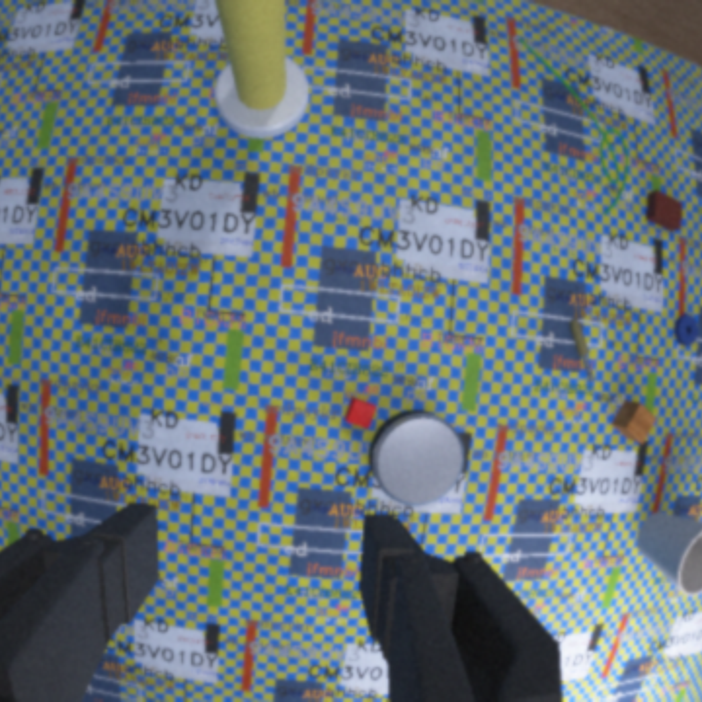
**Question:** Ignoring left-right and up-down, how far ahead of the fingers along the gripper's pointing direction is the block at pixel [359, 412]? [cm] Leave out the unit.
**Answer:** 29.8

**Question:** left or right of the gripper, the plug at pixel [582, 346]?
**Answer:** right

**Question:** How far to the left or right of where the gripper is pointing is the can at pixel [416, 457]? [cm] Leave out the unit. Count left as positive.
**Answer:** -11.4

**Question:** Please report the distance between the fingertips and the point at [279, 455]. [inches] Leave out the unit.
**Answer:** 12.6

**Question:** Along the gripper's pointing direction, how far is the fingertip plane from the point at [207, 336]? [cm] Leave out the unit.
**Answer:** 31.5

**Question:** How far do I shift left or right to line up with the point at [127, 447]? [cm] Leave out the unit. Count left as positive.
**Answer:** 15.3

